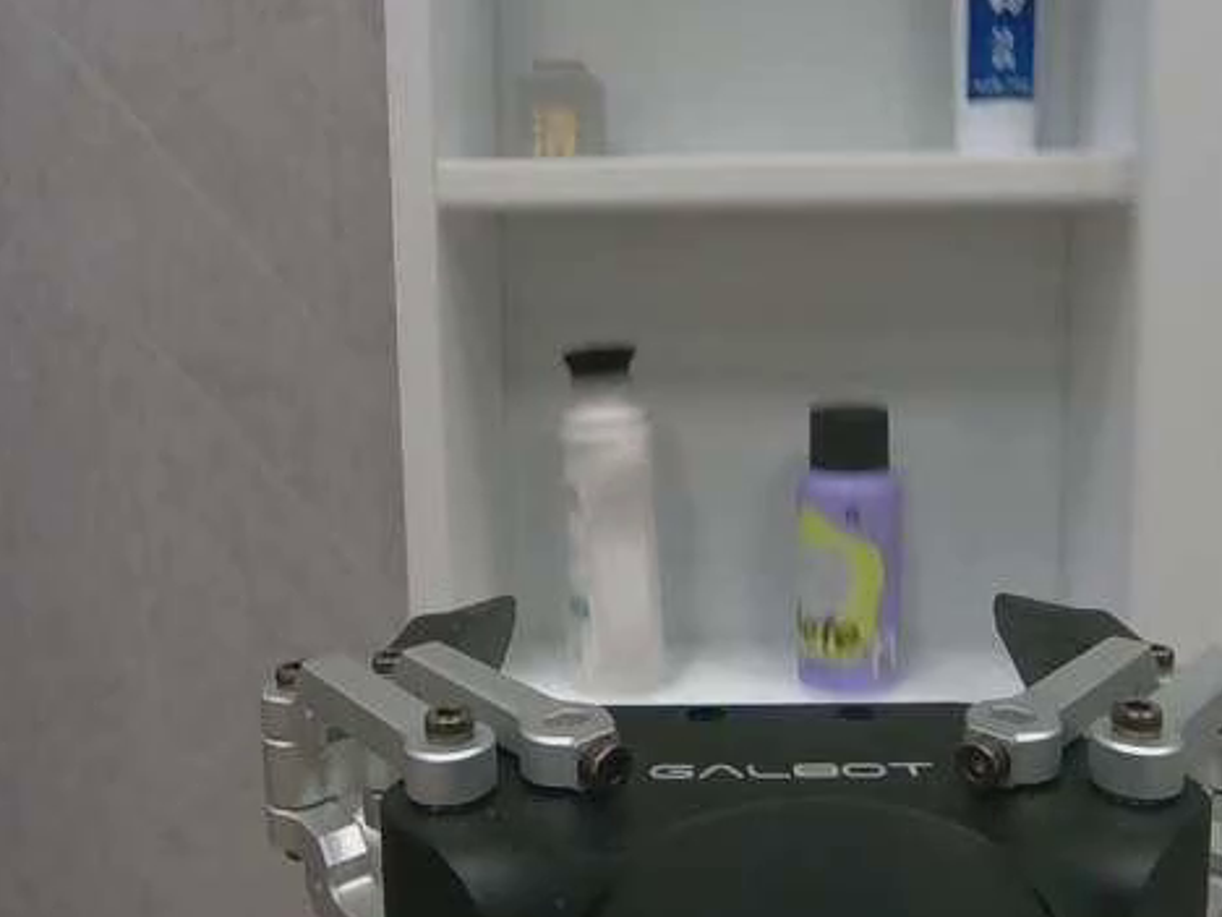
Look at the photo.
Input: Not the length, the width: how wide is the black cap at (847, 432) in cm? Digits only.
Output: 3.2
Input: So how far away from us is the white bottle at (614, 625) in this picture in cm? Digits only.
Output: 43.2
